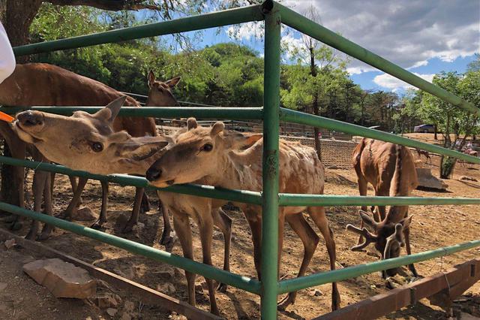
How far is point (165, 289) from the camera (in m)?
3.920
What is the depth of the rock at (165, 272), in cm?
420.7
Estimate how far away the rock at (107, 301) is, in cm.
287.5
